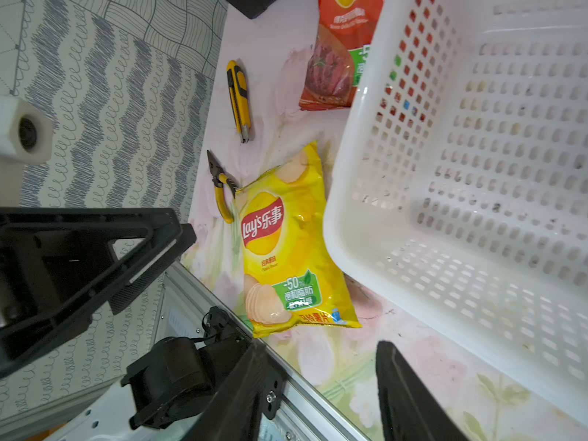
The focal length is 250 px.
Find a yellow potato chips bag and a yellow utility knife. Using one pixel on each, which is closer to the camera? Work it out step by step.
Yellow potato chips bag: pixel (296, 291), depth ≈ 27.8 cm
Yellow utility knife: pixel (235, 74), depth ≈ 44.2 cm
Comparison: 27.8 < 44.2
Closer to the camera: yellow potato chips bag
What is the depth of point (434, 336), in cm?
24.9
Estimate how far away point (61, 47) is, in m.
0.379
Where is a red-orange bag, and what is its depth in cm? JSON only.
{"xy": [348, 17], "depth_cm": 24.3}
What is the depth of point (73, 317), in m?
0.109
